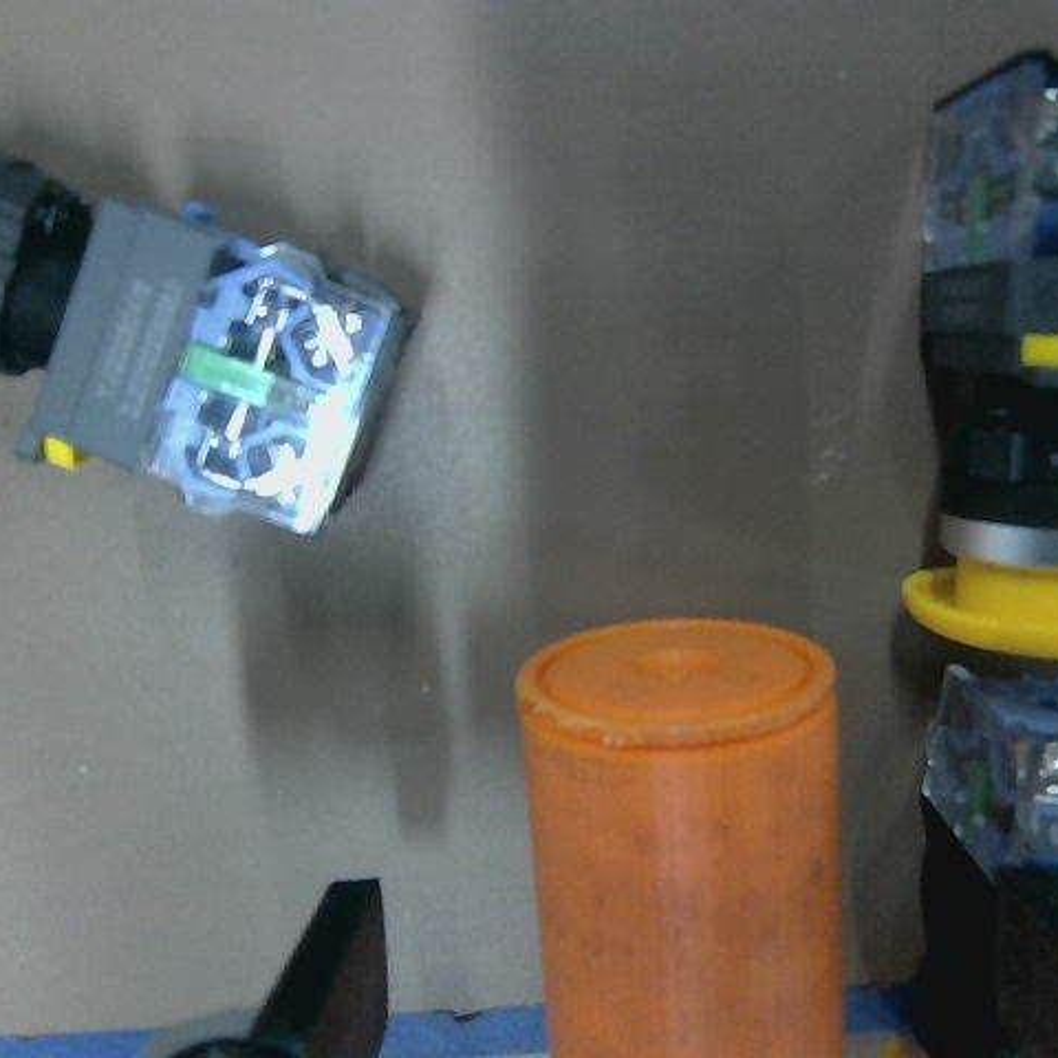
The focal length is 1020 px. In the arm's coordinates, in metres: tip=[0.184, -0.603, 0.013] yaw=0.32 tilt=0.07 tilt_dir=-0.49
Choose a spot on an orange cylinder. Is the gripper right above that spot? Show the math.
Orange cylinder: pixel (675, 737)
Going straight down, the gripper lands at: (680, 899)
Error right in the image ~ -0.004 m
Error up in the image ~ 0.037 m
Image right, in the arm's axes = (cos(yaw), sin(yaw)) = (cos(0.32), sin(0.32)) = (0.949, 0.315)
Image up, in the arm's axes = (-sin(yaw), cos(yaw)) = (-0.315, 0.949)
Move = error right * image right + error up * image up = -0.004 * (0.949, 0.315) + 0.037 * (-0.315, 0.949) = (-0.015, 0.034) m
New position = tip + move = (0.184, -0.603) + (-0.015, 0.034) = (0.169, -0.569) m
Distance to move = sqrt((-0.015)**2 + 0.034**2) = 0.037 m
Lined up (within 0.02 m)? 0.037 >= 0.02, so no
